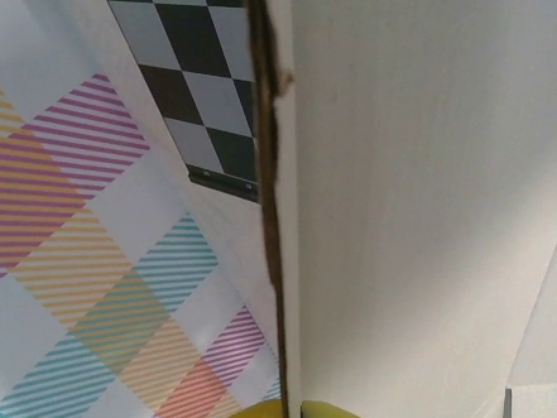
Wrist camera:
Operator: is point 214,37 further away than 5 in from cam
(A) Yes
(B) No
Robot: (A)
Operator: Point 44,202 — depth?
(A) 17 in
(B) 5 in
(C) 3 in
(D) 9 in
Robot: (A)
Operator: Estimate the camera's range to point 109,399.
(A) 20 in
(B) 12 in
(C) 4 in
(D) 7 in
Robot: (A)
Operator: Compute the depth of point 53,268 in camera coordinates.
(A) 11 in
(B) 45 in
(C) 28 in
(D) 17 in
Robot: (D)
